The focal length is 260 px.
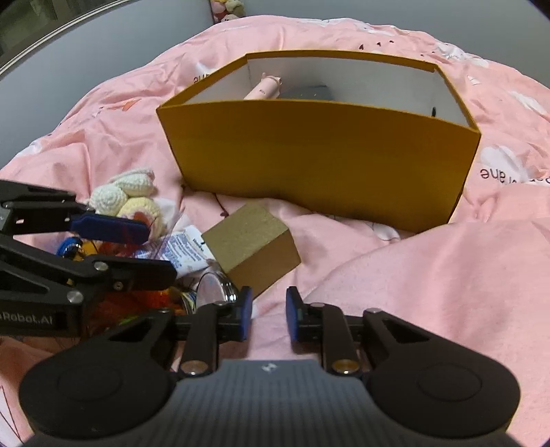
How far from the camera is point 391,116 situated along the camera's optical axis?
0.151 meters

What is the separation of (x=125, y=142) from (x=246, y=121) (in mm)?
202

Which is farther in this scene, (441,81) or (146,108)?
(146,108)

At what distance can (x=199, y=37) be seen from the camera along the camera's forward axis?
2.353 feet

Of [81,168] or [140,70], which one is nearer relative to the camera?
[81,168]

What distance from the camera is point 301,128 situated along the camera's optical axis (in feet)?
0.620

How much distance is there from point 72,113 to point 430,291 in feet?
2.542

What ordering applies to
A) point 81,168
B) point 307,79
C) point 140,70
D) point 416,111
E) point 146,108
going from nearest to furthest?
1. point 81,168
2. point 416,111
3. point 307,79
4. point 146,108
5. point 140,70

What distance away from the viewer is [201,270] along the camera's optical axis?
0.227m

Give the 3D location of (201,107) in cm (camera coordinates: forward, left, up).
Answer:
(20.8, 6.3, 11.2)

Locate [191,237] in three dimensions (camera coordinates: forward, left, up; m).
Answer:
(0.253, 0.081, -0.006)

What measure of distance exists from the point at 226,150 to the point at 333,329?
0.669 feet

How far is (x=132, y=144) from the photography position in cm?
29.3

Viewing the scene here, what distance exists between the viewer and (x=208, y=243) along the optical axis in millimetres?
209

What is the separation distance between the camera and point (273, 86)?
13.07 inches

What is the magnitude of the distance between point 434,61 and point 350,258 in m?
0.520

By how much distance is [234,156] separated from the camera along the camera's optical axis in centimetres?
24.0
